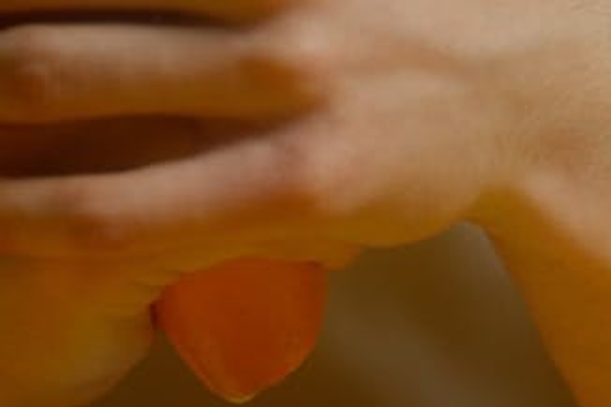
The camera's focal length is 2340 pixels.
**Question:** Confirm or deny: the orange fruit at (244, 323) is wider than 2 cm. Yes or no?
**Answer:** yes

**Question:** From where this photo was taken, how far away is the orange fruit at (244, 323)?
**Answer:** roughly 49.1 cm

